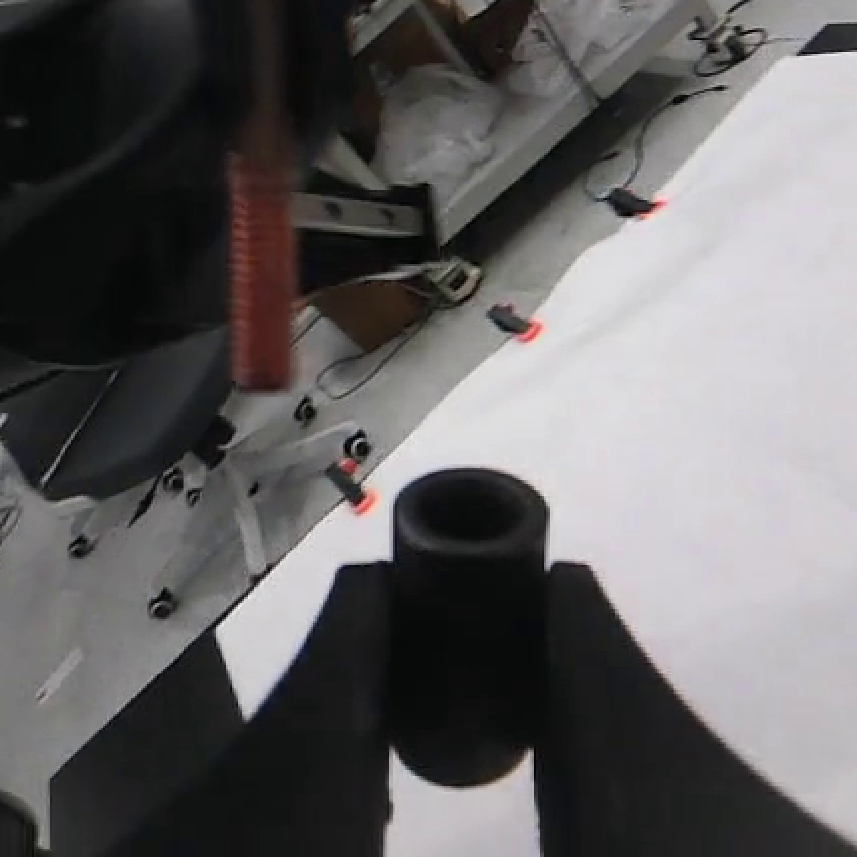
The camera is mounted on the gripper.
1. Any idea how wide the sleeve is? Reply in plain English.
Side to side, the width of the sleeve is about 0.7 in.
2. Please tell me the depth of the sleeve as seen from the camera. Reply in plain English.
Along the camera's viewing axis, the sleeve is 4.1 in out.
